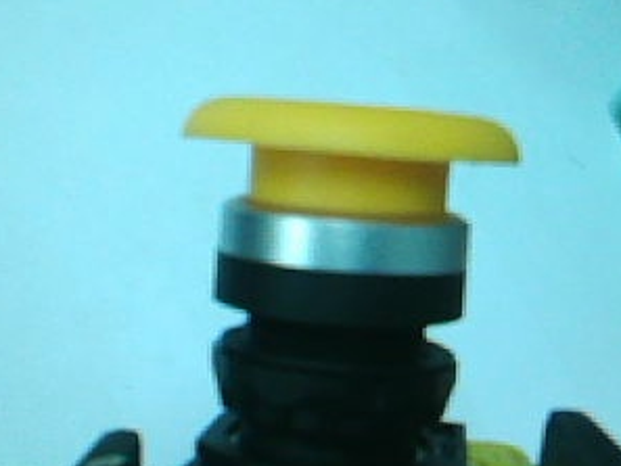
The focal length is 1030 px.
* **measured depth of point (x=452, y=107):** 0.33 m.
* **measured depth of point (x=166, y=427):** 0.31 m.
* **measured depth of point (x=149, y=120):** 0.32 m.
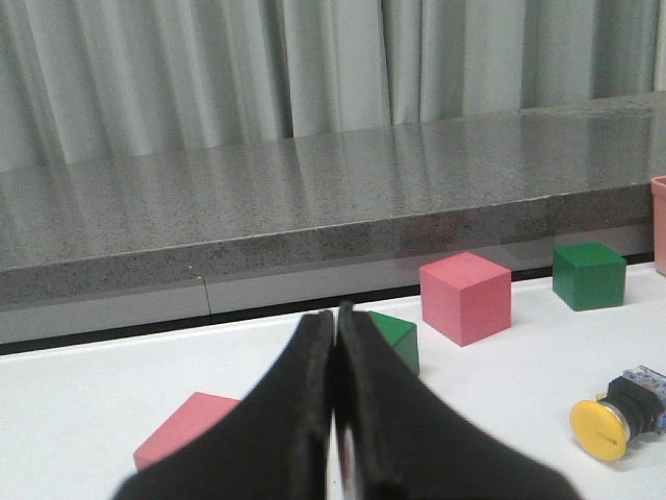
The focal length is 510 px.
* **measured depth of point (x=63, y=342):** 0.55 m.
* **measured depth of point (x=629, y=366):** 0.42 m.
* **measured depth of point (x=360, y=270):** 0.56 m.
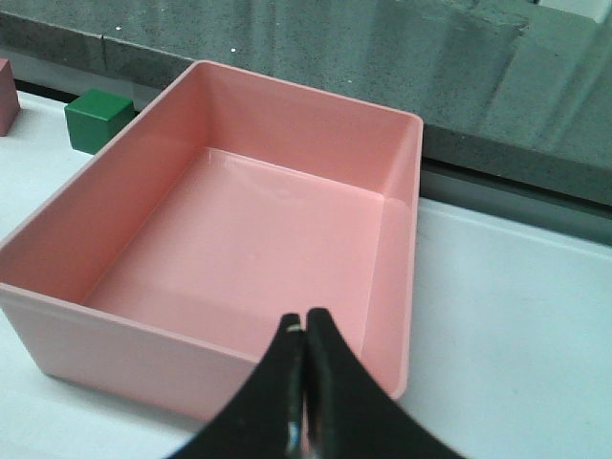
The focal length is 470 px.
* **measured depth of point (x=314, y=411):** 0.09 m.
* **measured depth of point (x=253, y=110):** 0.51 m.
* **measured depth of point (x=572, y=251):** 0.52 m.
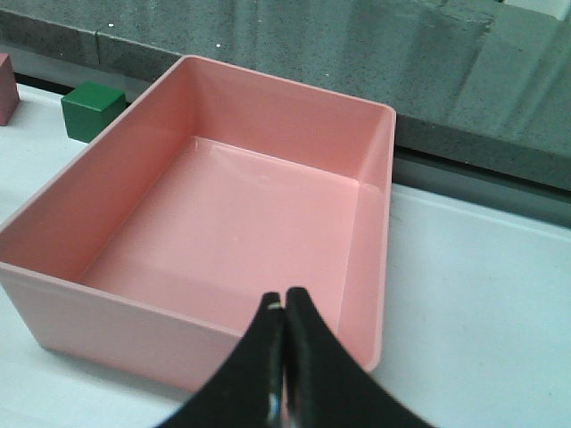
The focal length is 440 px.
* **measured depth of point (x=550, y=300):** 0.45 m.
* **measured depth of point (x=290, y=321):** 0.09 m.
* **measured depth of point (x=327, y=351):** 0.08 m.
